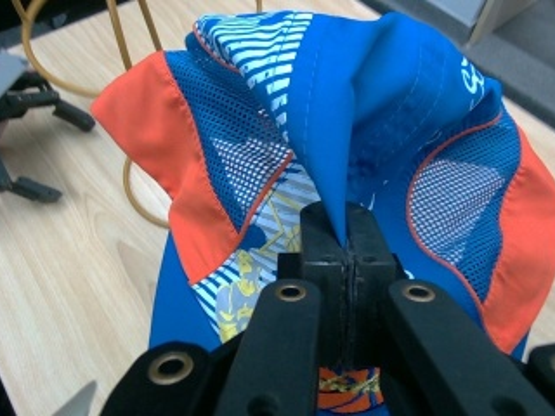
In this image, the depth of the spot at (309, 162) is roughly 9.5 centimetres.
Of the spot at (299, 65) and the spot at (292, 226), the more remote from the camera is the spot at (292, 226).
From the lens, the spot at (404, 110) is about 11.2 centimetres away.
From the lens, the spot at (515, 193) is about 12.8 centimetres away.
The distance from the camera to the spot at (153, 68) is 14.4 centimetres.
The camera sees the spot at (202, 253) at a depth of 14.4 centimetres.
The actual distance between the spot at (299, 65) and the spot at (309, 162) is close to 2.8 centimetres.
